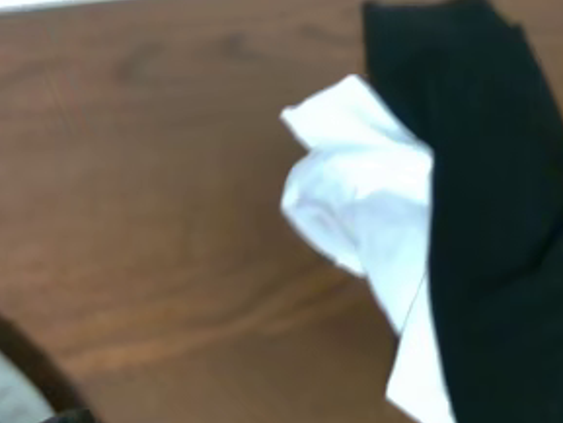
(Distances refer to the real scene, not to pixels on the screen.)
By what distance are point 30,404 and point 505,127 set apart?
40.2cm

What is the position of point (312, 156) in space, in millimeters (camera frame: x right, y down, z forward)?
(27, -44, 514)

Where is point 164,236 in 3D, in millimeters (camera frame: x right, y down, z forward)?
(-82, 19, 490)

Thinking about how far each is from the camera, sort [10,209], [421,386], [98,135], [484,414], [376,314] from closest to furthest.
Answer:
[484,414]
[421,386]
[376,314]
[10,209]
[98,135]

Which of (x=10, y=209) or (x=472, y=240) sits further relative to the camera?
(x=10, y=209)

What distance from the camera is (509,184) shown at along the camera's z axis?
46.8 cm

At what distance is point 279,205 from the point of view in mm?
503

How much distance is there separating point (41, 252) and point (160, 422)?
152 mm

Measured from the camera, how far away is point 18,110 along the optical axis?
1.814 feet

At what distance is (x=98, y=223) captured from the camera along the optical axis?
49.7cm

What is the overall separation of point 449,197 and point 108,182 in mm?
259

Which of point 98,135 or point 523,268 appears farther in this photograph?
point 98,135

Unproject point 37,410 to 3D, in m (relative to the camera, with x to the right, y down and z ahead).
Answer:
(-0.146, 0.123, 0.421)

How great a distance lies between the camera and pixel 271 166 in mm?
522

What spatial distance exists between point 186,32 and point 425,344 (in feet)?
1.17

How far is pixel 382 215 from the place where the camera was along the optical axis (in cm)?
47.0

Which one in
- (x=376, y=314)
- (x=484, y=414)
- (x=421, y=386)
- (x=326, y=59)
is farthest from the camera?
(x=326, y=59)

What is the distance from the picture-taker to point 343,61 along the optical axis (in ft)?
1.92

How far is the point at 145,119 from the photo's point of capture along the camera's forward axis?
548 millimetres

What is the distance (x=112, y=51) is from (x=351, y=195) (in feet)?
0.83

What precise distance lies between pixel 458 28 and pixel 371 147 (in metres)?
0.17

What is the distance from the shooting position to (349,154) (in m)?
0.50

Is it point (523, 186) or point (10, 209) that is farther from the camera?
point (10, 209)
